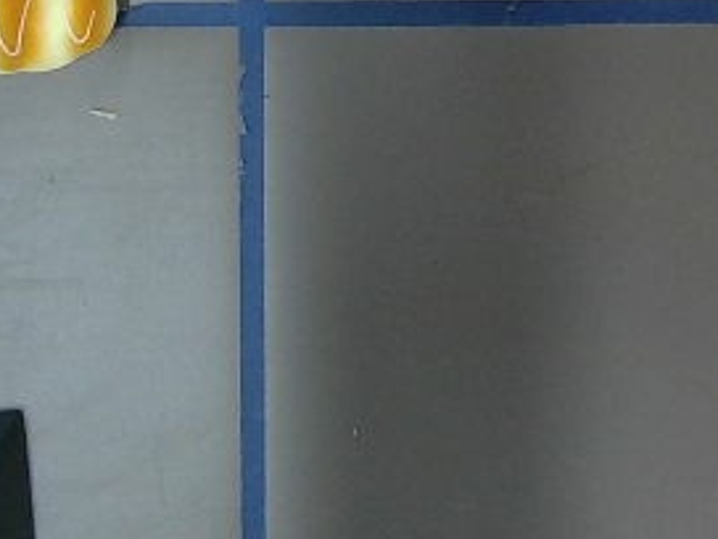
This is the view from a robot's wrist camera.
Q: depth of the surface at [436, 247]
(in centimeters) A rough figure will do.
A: roughly 48 centimeters
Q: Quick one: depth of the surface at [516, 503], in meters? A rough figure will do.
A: roughly 0.50 meters
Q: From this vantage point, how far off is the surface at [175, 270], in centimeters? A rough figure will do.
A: roughly 47 centimeters
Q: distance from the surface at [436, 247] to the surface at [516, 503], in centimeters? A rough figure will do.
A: roughly 11 centimeters
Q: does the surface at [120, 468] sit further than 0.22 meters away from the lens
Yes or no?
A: yes
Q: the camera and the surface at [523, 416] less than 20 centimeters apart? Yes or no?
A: no
